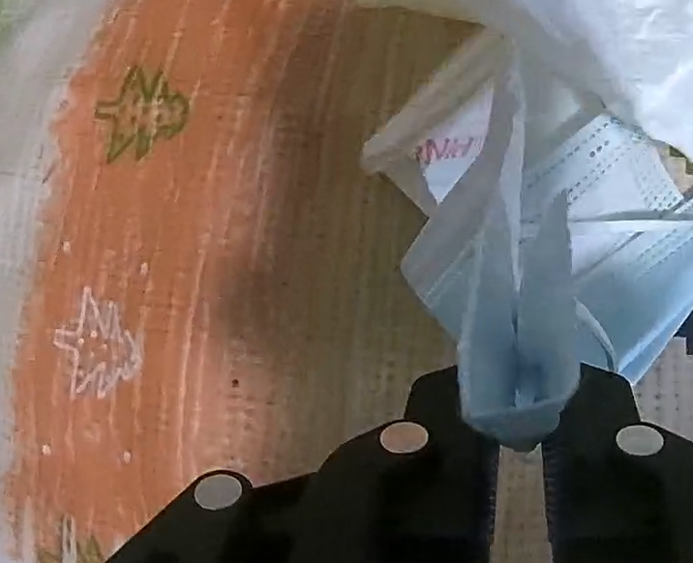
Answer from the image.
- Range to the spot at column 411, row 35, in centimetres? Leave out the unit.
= 19.0
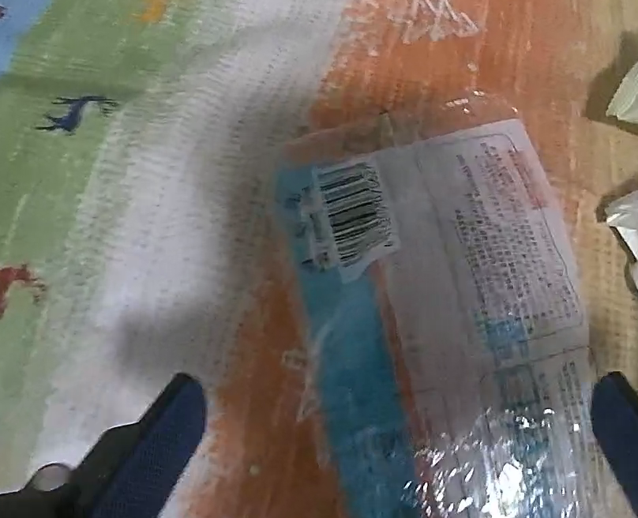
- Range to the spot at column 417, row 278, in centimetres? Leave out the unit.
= 15.1
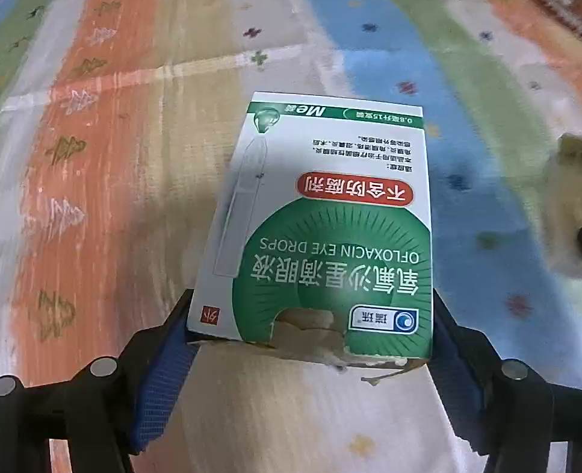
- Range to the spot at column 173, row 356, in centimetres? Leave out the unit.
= 9.1
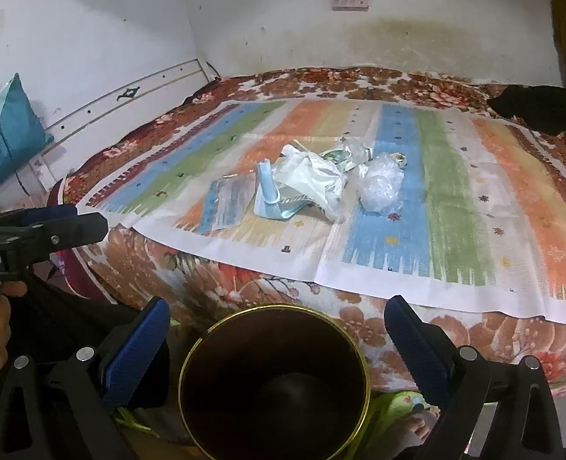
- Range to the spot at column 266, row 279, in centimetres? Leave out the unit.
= 36.9
